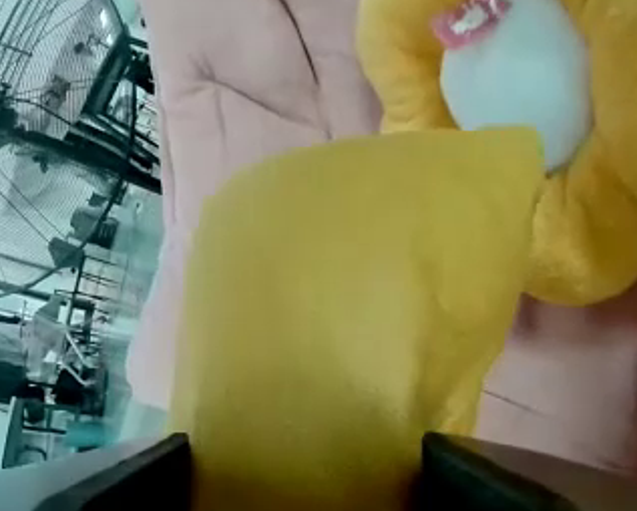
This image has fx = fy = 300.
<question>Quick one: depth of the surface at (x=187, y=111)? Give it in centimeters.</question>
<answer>Looks like 33 cm.</answer>
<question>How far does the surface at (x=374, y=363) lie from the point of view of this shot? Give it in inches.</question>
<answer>About 3 in from the camera.</answer>
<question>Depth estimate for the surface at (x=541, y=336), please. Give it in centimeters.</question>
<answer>Its depth is about 20 cm.</answer>
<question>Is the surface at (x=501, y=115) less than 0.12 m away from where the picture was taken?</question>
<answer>no</answer>
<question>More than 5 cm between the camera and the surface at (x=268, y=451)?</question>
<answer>yes</answer>
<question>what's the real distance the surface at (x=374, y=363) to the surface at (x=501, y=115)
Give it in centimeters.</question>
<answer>Close to 18 cm.</answer>
